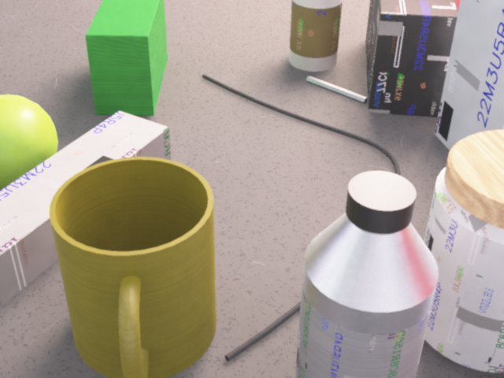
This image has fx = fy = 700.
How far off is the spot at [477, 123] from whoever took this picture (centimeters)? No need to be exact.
56 cm.
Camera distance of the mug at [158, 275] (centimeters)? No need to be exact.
36 cm.
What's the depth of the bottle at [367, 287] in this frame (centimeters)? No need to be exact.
31 cm.
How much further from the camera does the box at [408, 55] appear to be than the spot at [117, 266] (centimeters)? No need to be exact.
27 cm.
